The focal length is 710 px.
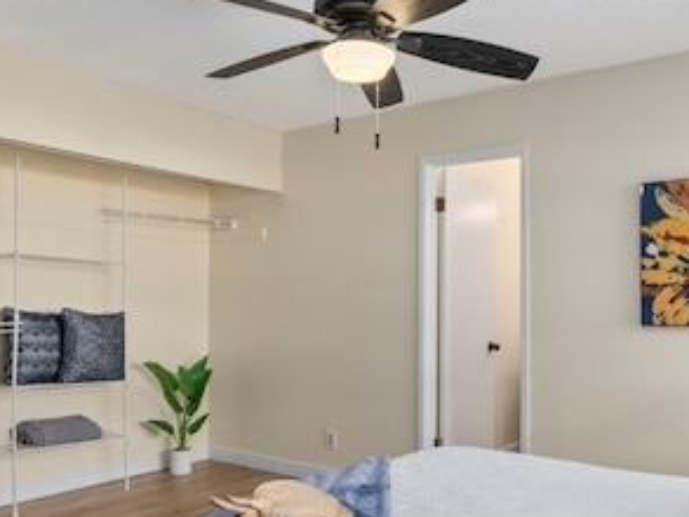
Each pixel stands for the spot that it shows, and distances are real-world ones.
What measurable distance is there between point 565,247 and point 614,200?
1.19ft

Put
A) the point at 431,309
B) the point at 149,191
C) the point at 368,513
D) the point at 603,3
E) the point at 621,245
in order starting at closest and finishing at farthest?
the point at 368,513, the point at 603,3, the point at 621,245, the point at 431,309, the point at 149,191

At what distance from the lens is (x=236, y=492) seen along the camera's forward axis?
15.1ft

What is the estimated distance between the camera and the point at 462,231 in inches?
185

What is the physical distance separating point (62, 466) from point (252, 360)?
143 cm

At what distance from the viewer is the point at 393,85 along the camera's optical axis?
9.72 ft

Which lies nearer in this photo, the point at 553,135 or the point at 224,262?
the point at 553,135

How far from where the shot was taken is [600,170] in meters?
3.75

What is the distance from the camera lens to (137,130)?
4.41 m

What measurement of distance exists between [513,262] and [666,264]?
2.03 m

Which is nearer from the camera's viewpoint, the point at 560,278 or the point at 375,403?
the point at 560,278

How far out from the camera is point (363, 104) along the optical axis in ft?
15.3

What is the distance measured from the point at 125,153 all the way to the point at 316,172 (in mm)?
1298

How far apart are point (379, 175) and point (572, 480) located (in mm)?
2790

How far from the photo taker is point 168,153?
4.58m

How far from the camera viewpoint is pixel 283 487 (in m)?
2.03

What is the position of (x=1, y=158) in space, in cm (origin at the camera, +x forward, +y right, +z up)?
(452, -205, 59)

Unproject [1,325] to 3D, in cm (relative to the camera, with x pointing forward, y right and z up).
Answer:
(443, -204, -41)

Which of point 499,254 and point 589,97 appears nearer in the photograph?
point 589,97

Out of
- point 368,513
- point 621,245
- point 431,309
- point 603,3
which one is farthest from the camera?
point 431,309

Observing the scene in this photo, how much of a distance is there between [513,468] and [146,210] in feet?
11.9

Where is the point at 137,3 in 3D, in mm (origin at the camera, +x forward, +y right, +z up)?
(3182, -867, 1079)

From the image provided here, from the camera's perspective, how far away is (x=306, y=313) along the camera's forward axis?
5.04 meters
